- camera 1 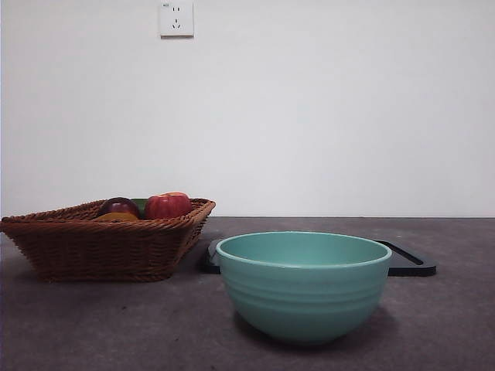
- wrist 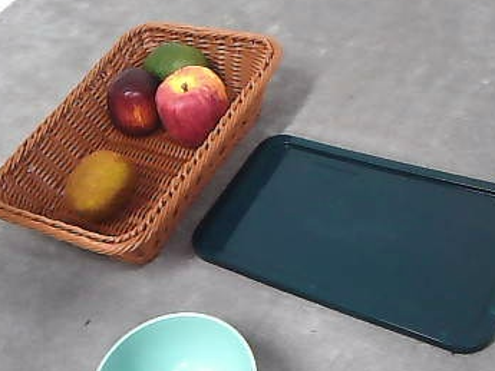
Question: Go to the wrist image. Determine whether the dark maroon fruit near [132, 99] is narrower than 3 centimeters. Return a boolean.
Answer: false

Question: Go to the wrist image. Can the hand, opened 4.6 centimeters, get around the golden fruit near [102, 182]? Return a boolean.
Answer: false

